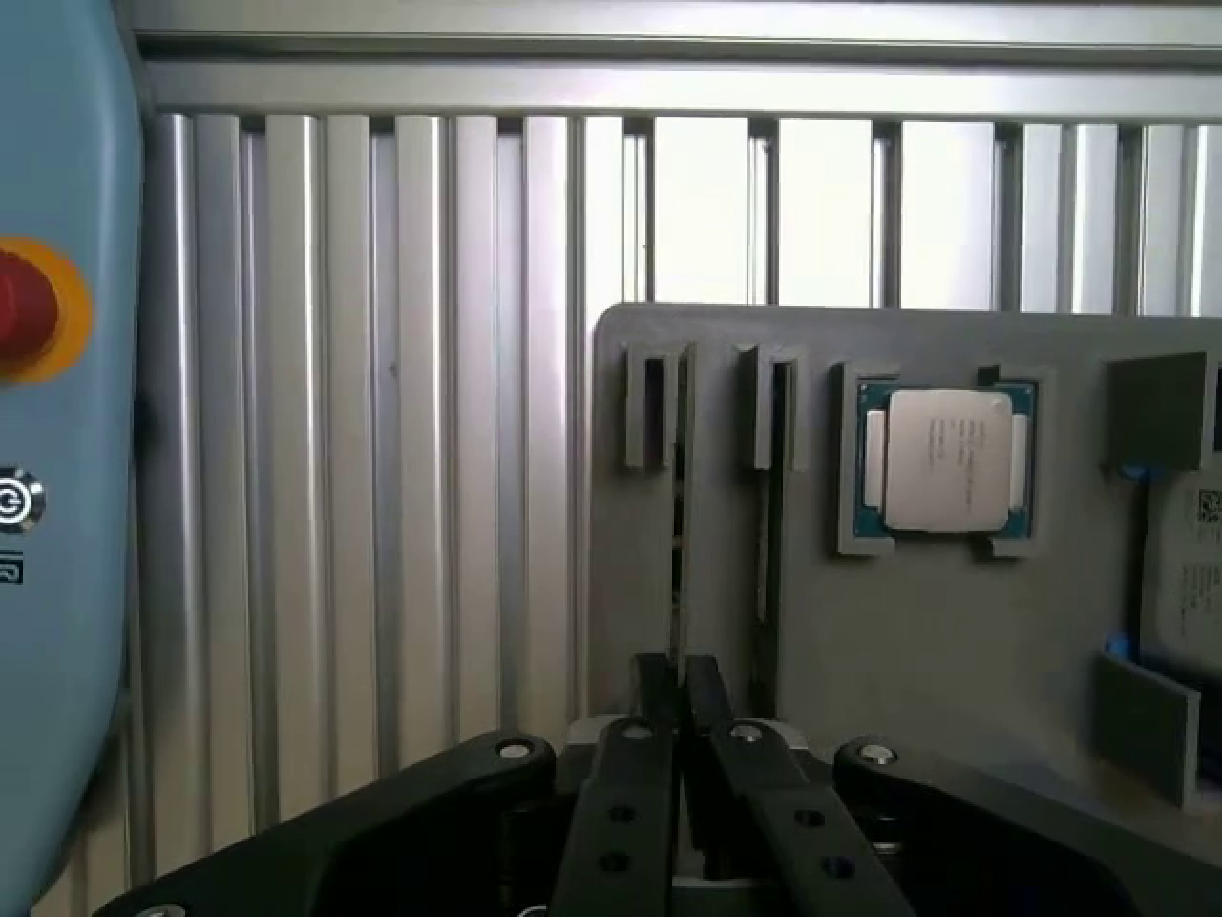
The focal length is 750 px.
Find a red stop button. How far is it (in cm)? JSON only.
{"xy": [31, 287], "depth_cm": 18.2}
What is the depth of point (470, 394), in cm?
24.0
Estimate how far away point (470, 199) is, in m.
0.24
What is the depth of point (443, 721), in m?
0.24
